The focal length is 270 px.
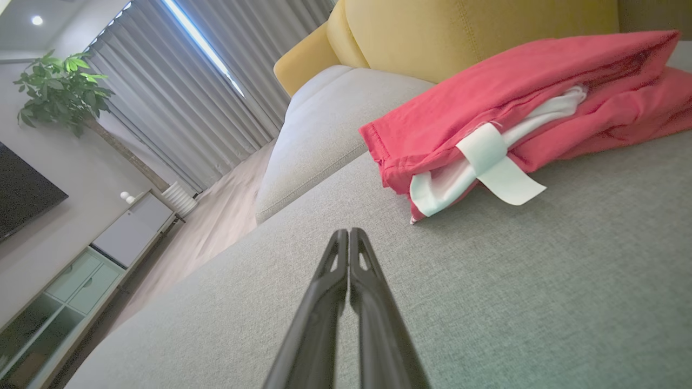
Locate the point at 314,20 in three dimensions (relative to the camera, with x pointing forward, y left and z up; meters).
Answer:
(3.038, 0.369, 2.263)

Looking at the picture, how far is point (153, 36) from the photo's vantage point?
2.916 meters

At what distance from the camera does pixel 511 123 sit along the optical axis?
176mm

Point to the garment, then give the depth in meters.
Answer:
[519,102], 0.177 meters

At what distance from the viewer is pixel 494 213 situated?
0.187 meters

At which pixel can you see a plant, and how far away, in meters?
[59,86], 2.278 meters

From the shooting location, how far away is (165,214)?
2.727m

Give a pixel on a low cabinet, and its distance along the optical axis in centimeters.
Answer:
[97, 254], 193.5 centimeters

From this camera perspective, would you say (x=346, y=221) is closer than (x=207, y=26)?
Yes

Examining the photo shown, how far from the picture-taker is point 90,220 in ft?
7.682

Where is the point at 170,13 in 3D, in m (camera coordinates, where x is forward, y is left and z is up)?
(2.835, 1.958, 2.243)

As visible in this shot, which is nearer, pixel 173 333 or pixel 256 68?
pixel 173 333

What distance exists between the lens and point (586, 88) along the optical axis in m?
0.174

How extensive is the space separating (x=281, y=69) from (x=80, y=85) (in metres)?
1.945

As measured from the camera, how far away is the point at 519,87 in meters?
0.179

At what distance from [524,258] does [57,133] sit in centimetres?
383.6

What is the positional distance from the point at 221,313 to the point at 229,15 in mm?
3723

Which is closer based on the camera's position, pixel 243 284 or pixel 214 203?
pixel 243 284

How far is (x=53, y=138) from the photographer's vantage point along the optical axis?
7.899 feet

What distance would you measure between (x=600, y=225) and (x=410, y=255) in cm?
11.3
